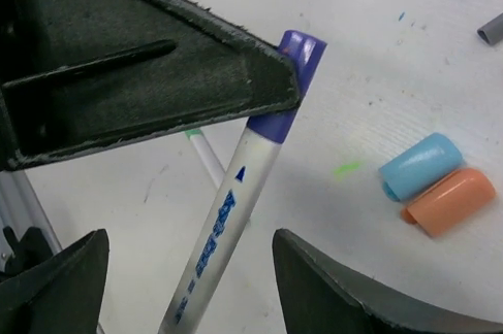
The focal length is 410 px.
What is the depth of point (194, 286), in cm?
12.7
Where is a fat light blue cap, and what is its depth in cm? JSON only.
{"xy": [434, 157], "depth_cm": 22.4}
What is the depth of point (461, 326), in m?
0.067
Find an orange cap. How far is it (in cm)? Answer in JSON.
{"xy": [466, 189], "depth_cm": 20.9}
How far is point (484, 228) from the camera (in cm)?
21.5
